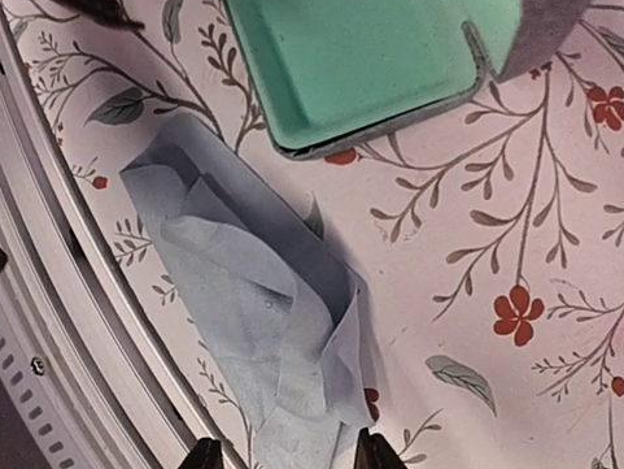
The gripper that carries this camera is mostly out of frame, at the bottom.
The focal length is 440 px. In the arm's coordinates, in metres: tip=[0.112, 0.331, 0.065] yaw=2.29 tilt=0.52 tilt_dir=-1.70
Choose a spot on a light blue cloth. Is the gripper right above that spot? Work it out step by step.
Light blue cloth: at (271, 302)
Spot straight below the gripper: (345, 375)
Offset right in the picture ≈ -0.026 m
Offset up in the picture ≈ 0.024 m
Picture right, in the arm's axes = (cos(yaw), sin(yaw)) = (cos(2.29), sin(2.29)) = (-0.659, 0.752)
Picture up, in the arm's axes = (-sin(yaw), cos(yaw)) = (-0.752, -0.659)
Move = offset right × picture right + offset up × picture up = -0.026 × (-0.659, 0.752) + 0.024 × (-0.752, -0.659) = (-0.001, -0.035) m
Goal = tip + move = (0.112, 0.331) + (-0.001, -0.035) = (0.111, 0.296) m
Distance to move = √((-0.001)² + (-0.035)²) = 0.035 m
Lined up (within 0.02 m)? 0.035 ≥ 0.02, so no
